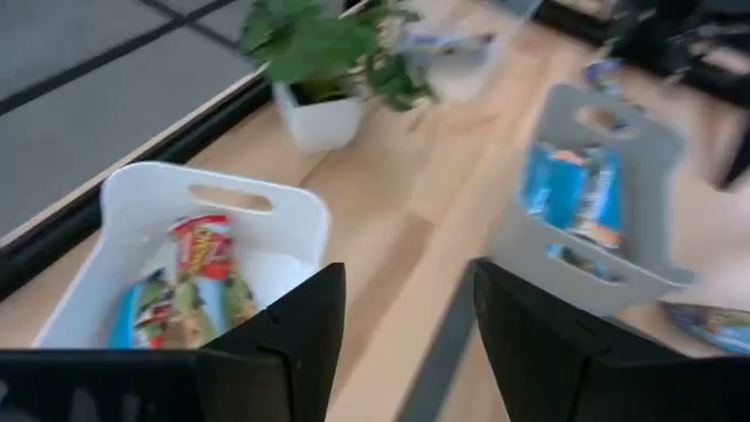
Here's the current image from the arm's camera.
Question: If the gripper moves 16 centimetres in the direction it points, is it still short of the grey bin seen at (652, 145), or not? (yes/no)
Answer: Yes.

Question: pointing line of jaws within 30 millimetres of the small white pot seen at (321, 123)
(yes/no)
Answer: No.

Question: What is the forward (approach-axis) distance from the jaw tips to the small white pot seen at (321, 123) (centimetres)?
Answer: 25.2

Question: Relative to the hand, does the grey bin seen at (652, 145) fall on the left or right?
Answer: right

